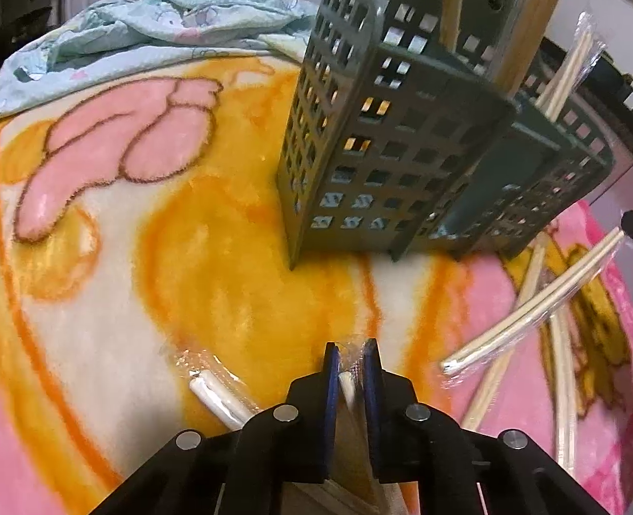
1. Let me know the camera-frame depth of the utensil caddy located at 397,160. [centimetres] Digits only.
11
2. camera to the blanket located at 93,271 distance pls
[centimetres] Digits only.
12
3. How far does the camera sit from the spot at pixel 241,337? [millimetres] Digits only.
126
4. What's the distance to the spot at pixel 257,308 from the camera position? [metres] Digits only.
0.14
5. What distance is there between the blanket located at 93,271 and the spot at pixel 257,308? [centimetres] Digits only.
8
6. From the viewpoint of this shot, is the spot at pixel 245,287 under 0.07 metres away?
nope
